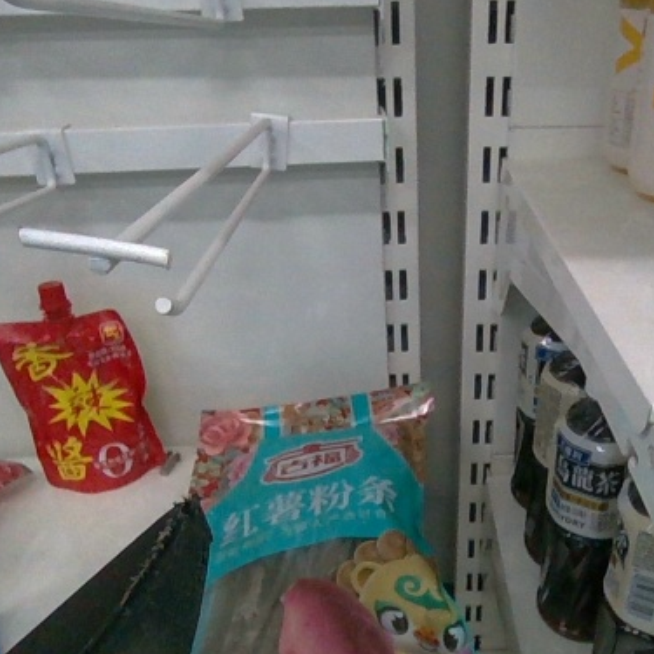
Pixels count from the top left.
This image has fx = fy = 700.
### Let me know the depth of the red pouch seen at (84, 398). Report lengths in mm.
~539 millimeters.

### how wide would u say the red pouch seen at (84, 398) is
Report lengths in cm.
~9.4 centimeters.

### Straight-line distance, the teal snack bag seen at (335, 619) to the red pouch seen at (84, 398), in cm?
~28.6 centimeters.

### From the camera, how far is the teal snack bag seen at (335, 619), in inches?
~15.4 inches.

